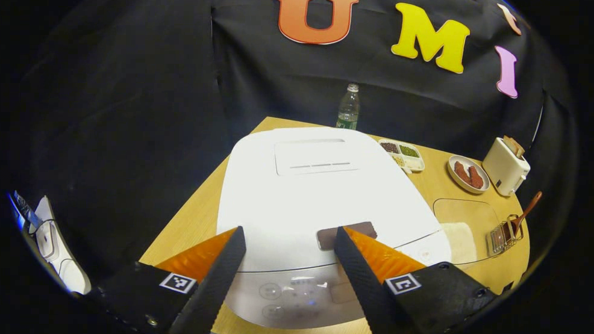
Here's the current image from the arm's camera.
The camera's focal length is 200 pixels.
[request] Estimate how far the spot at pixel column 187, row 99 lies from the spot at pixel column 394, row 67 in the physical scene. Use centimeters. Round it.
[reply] 77 cm
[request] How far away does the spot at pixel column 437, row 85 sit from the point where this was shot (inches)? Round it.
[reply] 21 in
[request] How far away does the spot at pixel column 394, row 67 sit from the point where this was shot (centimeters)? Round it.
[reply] 54 cm
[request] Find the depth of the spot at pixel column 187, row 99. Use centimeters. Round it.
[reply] 58 cm
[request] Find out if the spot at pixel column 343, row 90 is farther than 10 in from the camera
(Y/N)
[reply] Y
